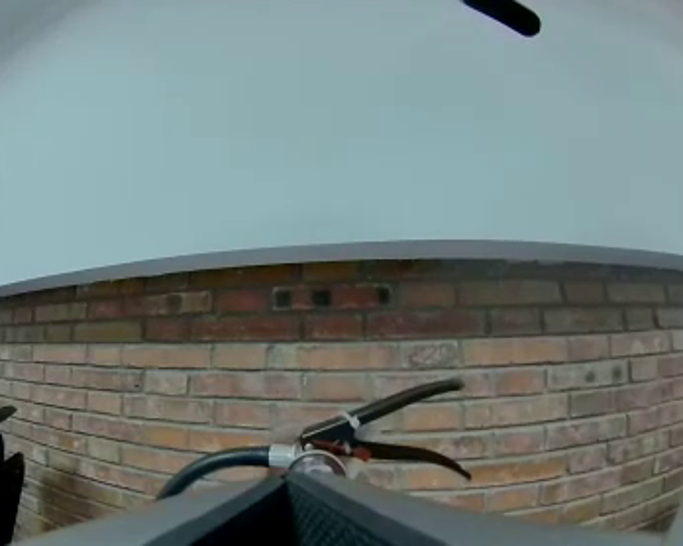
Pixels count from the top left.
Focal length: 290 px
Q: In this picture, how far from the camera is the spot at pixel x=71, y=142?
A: 53.6 cm
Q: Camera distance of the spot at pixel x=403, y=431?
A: 50.9 cm
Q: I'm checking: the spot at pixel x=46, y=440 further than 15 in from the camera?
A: Yes
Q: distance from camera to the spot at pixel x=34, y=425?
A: 48.1 cm
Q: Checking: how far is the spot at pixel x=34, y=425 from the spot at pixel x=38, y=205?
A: 61.2 cm
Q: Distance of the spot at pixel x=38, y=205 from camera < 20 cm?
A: No
